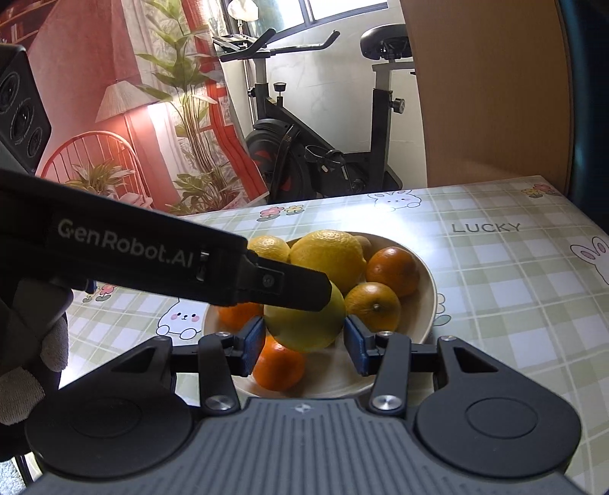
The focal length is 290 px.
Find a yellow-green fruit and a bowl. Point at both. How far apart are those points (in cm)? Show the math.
Yellow-green fruit: pixel (299, 330), depth ≈ 12.2 cm
Bowl: pixel (330, 375), depth ≈ 18.0 cm
Difference in the image plane ≈ 5.4 cm
Depth difference = 18.0 − 12.2 = 5.8 cm
Distance = √(difference in the image plane² + depth difference²) = √(5.4² + 5.8²) = 7.9 cm
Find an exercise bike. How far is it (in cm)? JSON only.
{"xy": [280, 131], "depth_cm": 112.6}
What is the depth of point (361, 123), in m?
1.192
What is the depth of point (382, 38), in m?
0.579
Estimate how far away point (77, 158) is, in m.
0.666
